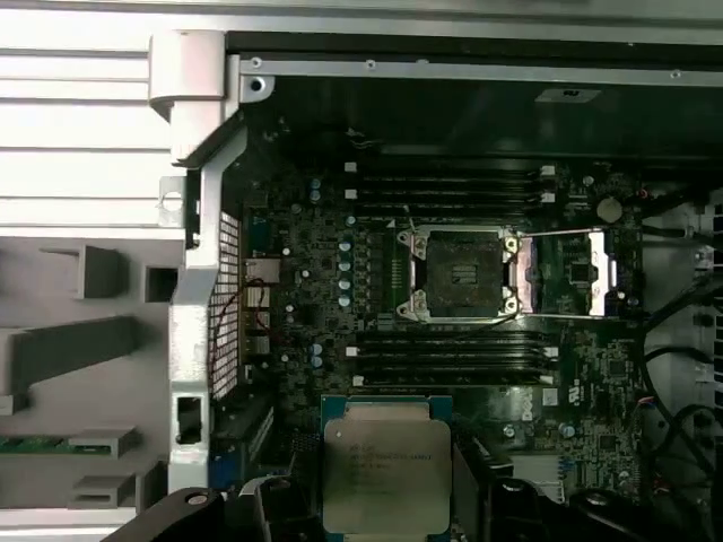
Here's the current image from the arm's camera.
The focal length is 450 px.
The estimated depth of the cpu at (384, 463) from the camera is 0.149 m.
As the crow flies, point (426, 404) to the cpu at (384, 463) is 0.024 m.
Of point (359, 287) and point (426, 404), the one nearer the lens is point (426, 404).
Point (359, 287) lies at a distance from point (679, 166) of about 0.282 m.
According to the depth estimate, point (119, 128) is 0.359 m from the camera.
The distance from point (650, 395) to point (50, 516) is 0.480 m.
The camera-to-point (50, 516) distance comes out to 0.349 m.
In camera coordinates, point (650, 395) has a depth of 0.346 m.
